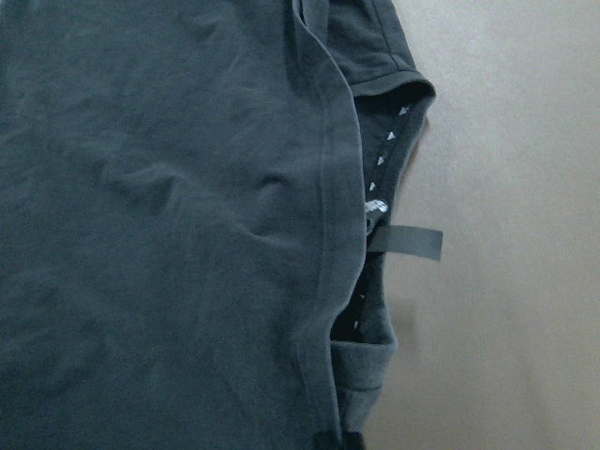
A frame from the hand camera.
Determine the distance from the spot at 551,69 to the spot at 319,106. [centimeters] about 16.1 cm
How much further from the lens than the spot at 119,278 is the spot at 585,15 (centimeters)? about 4.5 cm
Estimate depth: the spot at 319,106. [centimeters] about 26.7 cm
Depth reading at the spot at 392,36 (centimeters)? about 28.1 cm
